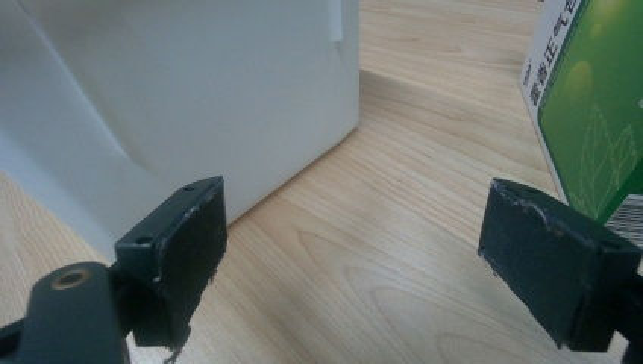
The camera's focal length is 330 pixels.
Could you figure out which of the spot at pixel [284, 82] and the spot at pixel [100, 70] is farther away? the spot at pixel [284, 82]
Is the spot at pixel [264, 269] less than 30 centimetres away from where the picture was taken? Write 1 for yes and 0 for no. 1
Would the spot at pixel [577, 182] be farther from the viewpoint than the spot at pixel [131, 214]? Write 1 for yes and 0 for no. 1
